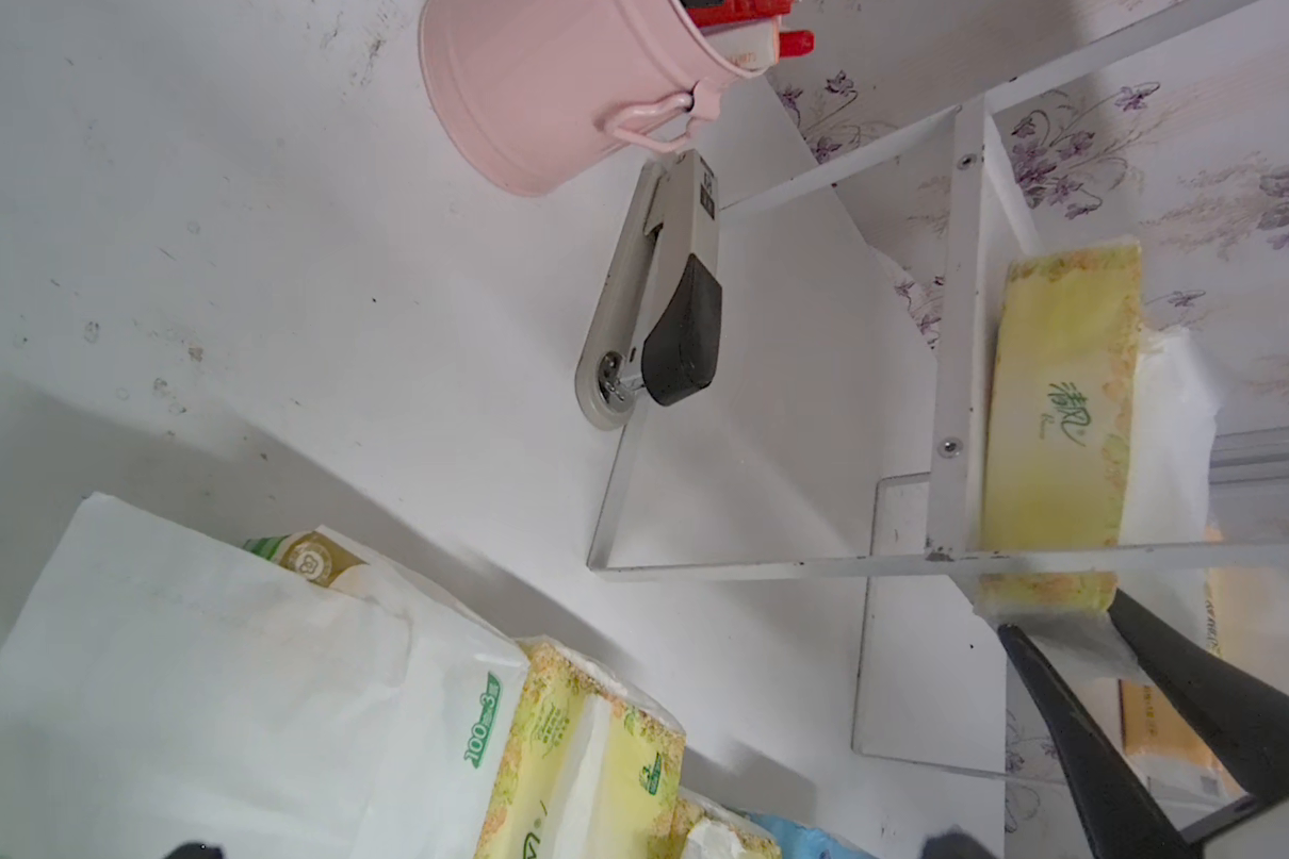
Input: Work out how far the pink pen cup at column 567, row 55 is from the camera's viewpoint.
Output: 25.8 cm or so.
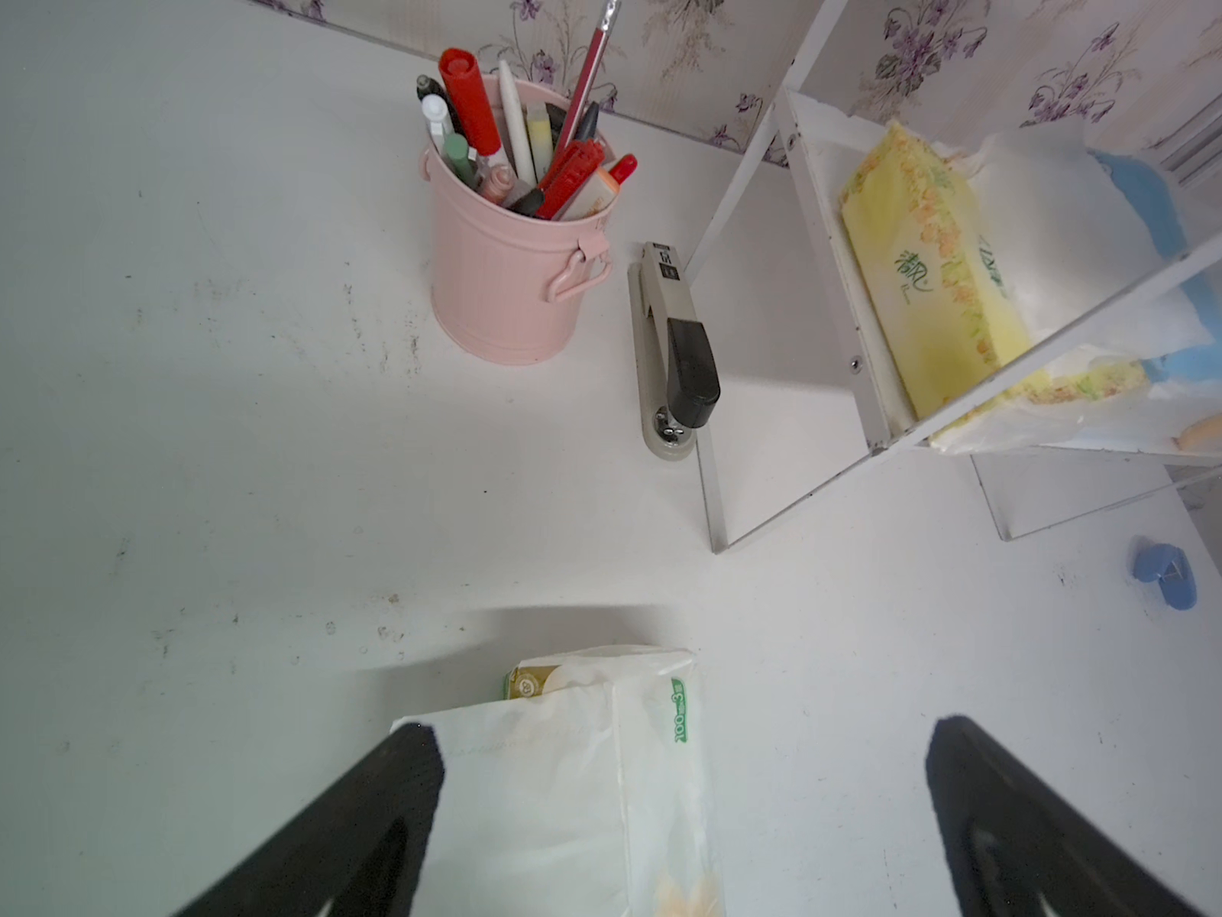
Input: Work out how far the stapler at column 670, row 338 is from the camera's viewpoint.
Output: 32.6 cm or so.
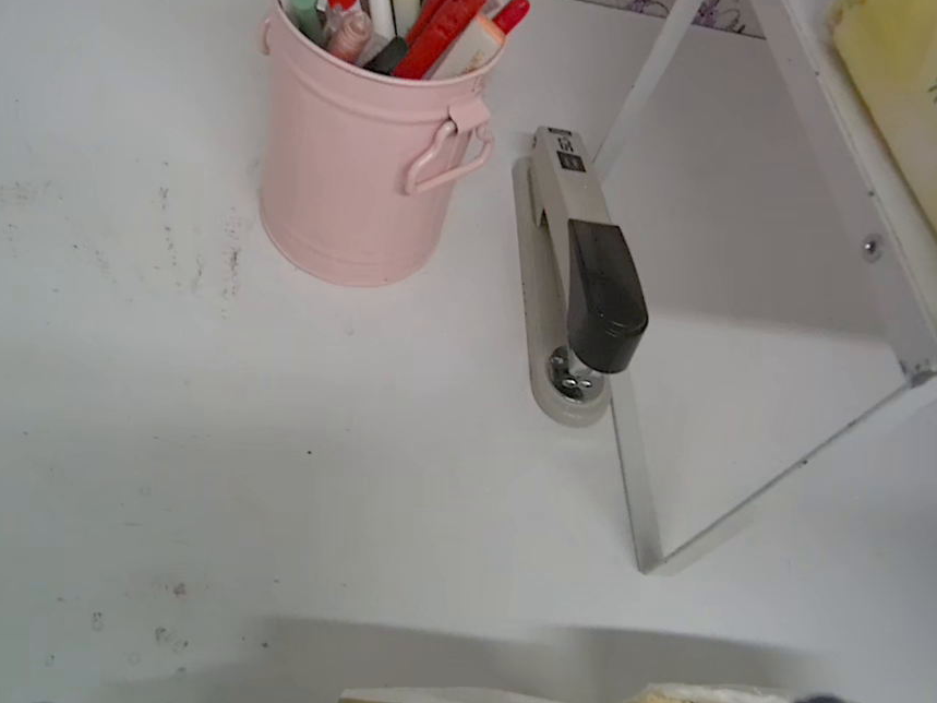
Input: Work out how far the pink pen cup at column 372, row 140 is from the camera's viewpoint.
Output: 28.0 cm or so.
